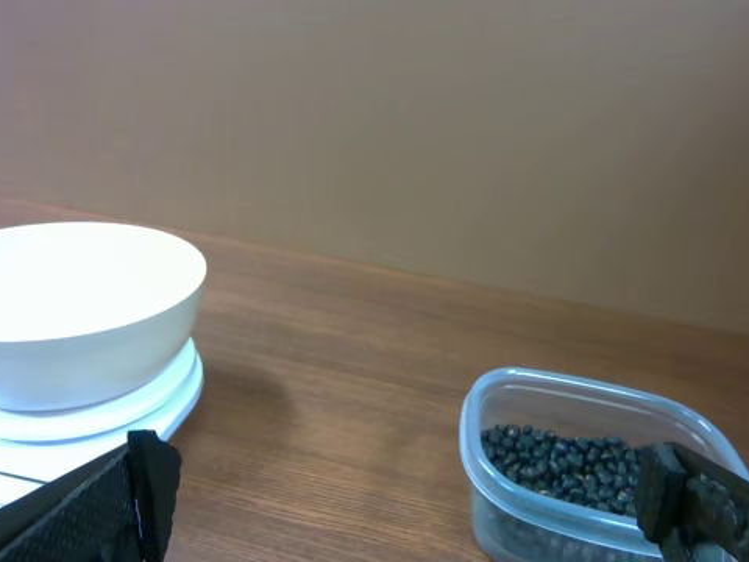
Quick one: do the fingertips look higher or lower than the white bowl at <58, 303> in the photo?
lower

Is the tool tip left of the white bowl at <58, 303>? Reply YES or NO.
NO

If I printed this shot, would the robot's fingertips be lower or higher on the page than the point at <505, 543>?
higher

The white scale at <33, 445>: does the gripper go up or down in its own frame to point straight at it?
down

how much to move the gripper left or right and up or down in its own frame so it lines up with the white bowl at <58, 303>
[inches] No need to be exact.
left by 10 inches and down by 4 inches

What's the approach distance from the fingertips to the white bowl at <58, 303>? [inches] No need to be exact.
approximately 10 inches

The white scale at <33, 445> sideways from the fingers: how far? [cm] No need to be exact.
left by 22 centimetres

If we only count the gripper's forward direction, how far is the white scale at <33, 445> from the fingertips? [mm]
approximately 149 millimetres

